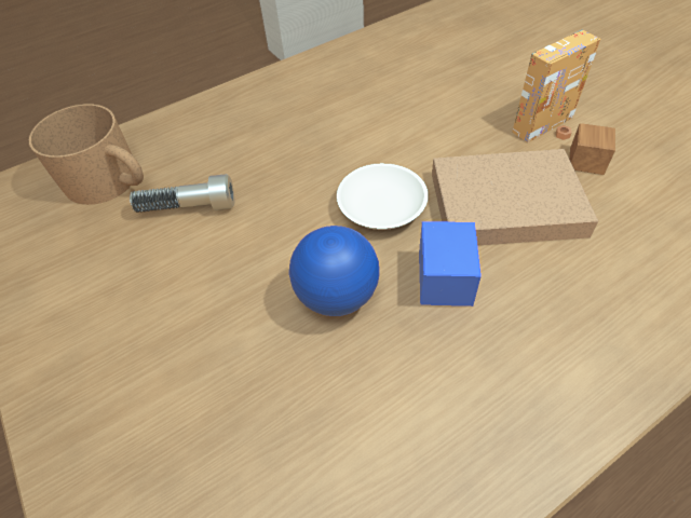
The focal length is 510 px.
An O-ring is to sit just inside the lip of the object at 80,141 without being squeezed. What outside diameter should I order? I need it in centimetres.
7.0
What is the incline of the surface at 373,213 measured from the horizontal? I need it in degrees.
0
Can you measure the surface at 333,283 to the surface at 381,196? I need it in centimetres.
14.3
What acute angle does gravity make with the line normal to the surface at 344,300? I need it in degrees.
79
